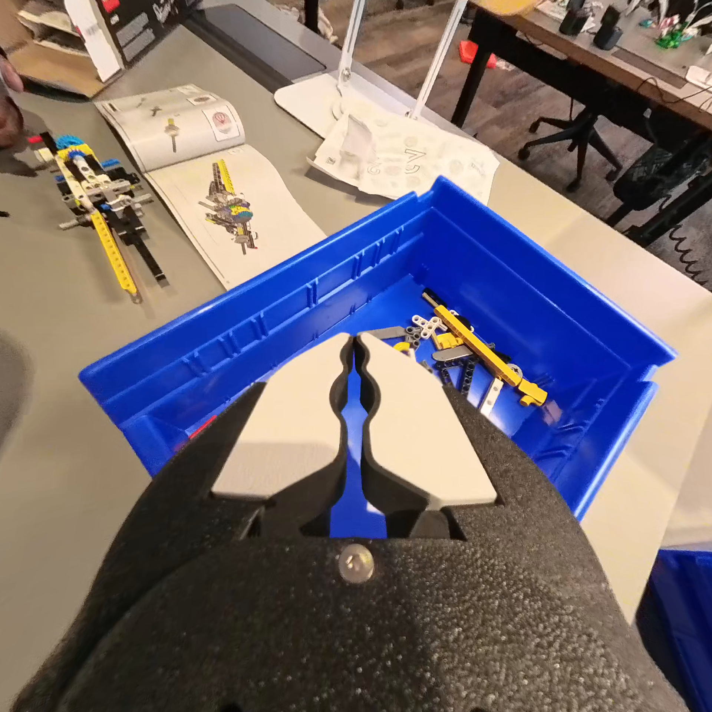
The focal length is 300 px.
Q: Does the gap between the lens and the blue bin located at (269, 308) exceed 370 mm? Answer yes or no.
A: No.
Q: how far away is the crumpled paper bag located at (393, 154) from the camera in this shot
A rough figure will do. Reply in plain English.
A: 397 mm.
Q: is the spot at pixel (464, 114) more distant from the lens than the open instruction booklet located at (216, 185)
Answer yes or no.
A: Yes.
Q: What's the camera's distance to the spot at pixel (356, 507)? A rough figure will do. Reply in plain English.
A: Approximately 225 mm.
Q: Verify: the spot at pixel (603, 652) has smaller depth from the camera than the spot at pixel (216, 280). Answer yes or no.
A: Yes.
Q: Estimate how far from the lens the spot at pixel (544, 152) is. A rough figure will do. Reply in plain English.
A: Somewhere near 2033 mm.
